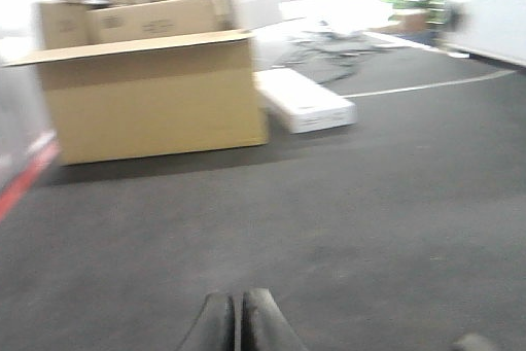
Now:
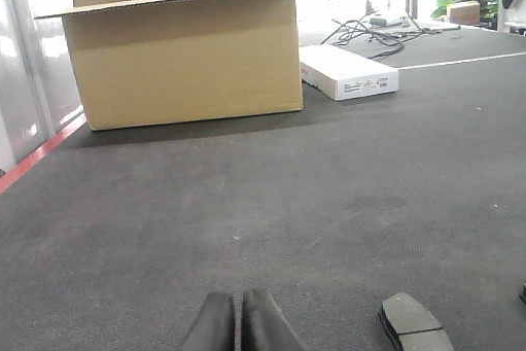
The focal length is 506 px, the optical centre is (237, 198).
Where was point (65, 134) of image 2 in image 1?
[38, 167]
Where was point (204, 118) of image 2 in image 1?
[172, 152]
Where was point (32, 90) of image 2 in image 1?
[1, 123]
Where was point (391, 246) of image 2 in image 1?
[348, 301]
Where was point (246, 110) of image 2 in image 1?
[212, 144]
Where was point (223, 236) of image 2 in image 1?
[201, 289]
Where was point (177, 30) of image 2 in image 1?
[146, 71]
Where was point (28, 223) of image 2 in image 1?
[14, 275]
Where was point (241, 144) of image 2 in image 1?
[210, 184]
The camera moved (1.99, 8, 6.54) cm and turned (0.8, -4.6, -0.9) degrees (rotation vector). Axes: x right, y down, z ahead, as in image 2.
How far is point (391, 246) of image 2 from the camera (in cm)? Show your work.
In image 1: (348, 301)
Lens distortion: small
Without the rotation = (348, 301) rotated by (-0.8, 4.6, 0.9) degrees = (390, 313)
Parallax in y = 313 − 246 = 67 px
Pixels from centre = 313 − 198 = 115 px
Depth = (focal length × move down − pixels from centre × move ahead) / parallax = (506 × 8 − 115 × 6.54) / 67 = (4048 − 752.1) / 67 = 3295.9 / 67 = 49.2 cm
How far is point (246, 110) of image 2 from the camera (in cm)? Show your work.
In image 1: (212, 144)
Lens distortion: small
Without the rotation = (212, 144) rotated by (-0.8, 4.6, 0.9) degrees = (253, 151)
Parallax in y = 151 − 110 = 41 px
Pixels from centre = 151 − 198 = -47 px
Depth = (focal length × move down − pixels from centre × move ahead) / parallax = (506 × 8 − (-47) × 6.54) / 41 = (4048 − (-307.38)) / 41 = 4355.38 / 41 = 106.2 cm
